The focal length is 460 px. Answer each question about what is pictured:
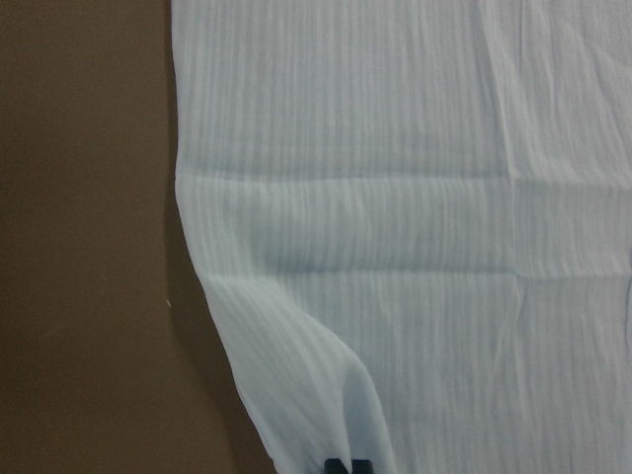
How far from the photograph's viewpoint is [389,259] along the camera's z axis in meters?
0.189

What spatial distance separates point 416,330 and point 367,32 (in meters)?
0.133

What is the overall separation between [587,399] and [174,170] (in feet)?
0.643

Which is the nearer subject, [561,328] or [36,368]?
[36,368]

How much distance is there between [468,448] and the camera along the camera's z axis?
0.597ft

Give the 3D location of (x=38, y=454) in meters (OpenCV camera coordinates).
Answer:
(-0.096, 0.074, 0.157)

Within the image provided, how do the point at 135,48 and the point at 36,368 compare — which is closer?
the point at 36,368

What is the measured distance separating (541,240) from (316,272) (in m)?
0.102

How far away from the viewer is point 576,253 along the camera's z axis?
20.4 centimetres

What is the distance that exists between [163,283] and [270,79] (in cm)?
9.5

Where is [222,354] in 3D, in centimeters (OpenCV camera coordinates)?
(-3.5, 4.3, 17.2)

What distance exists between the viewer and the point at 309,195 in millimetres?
188

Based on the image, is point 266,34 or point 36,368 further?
point 266,34

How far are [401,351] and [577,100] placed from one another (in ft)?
0.478

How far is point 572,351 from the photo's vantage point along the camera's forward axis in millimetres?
197

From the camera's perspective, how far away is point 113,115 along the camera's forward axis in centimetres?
18.1

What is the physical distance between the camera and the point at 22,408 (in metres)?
0.158

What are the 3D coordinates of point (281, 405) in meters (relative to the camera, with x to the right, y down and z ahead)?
(-0.012, 0.059, 0.163)

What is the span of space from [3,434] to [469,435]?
0.171 metres

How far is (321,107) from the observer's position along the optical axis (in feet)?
0.643

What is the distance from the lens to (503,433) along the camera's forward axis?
0.608 ft
